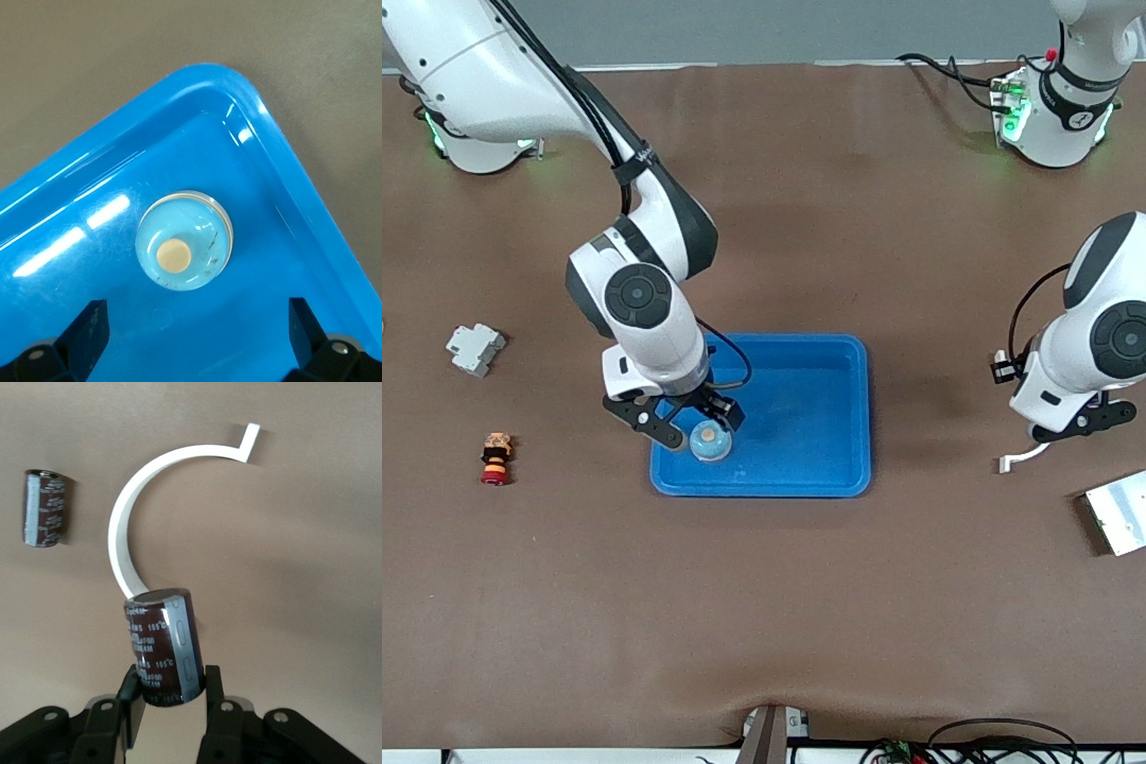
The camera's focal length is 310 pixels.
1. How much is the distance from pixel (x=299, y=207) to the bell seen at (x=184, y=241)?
About 2.7 inches, straight-line.
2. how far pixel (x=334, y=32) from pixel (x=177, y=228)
Estimated: 6.2 inches.
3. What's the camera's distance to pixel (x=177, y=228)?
It's roughly 7.1 inches from the lens.
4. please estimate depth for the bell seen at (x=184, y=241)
Around 7.0 inches.
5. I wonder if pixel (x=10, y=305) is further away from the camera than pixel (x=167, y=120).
Yes.
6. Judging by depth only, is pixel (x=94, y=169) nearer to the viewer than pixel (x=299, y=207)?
No.
